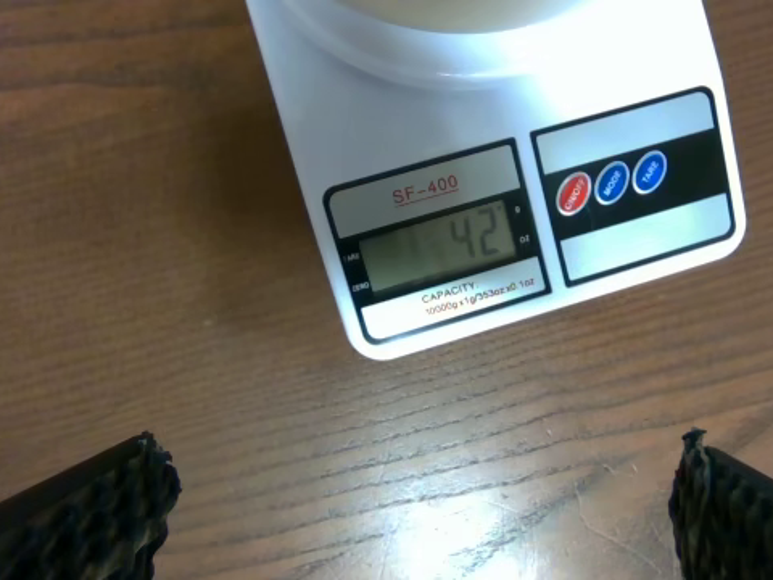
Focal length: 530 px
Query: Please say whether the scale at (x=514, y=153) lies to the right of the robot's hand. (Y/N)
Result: Y
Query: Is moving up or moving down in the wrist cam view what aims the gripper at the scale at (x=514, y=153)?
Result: Up
